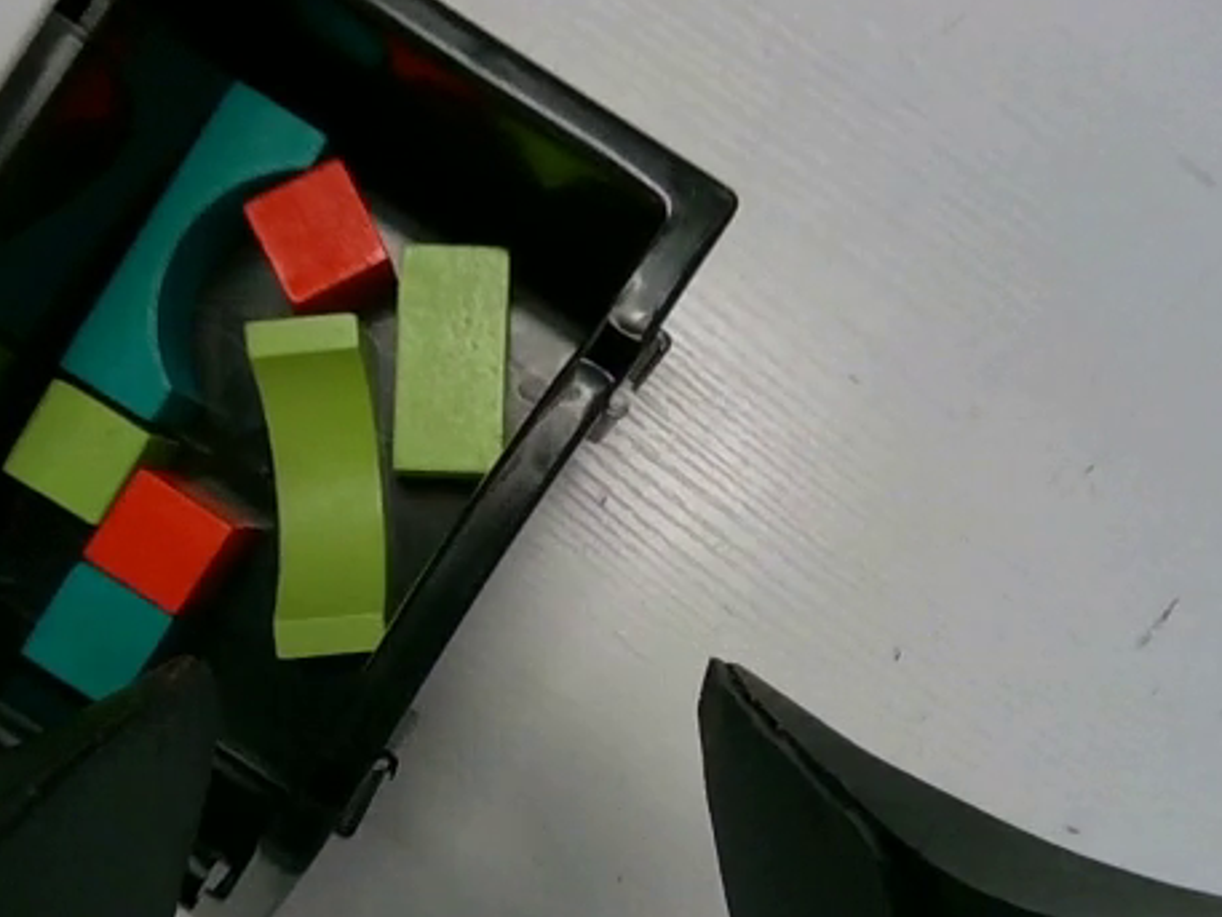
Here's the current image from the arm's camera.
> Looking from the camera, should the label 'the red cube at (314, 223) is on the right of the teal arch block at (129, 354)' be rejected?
no
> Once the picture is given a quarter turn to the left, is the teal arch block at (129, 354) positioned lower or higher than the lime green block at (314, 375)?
lower
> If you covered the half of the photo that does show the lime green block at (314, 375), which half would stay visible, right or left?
right
